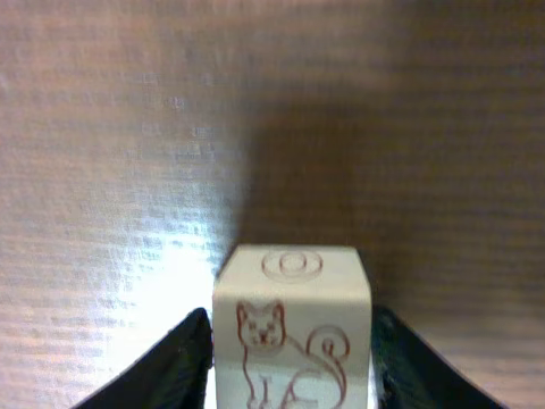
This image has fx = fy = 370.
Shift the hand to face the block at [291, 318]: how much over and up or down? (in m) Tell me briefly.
0.002 m right and 0.022 m up, then it's aligned.
